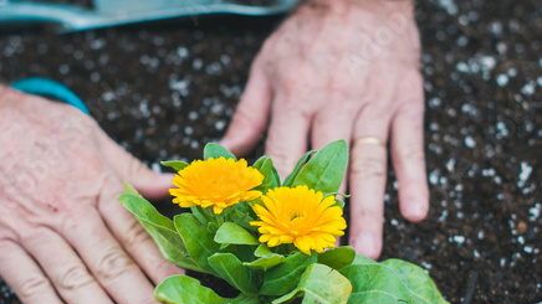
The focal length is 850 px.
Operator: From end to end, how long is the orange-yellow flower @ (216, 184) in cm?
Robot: 4.8 centimeters, roughly.
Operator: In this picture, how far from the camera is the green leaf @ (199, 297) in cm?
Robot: Somewhere near 46.6 centimeters.
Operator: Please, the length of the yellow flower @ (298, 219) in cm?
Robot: Around 4.8 centimeters long.
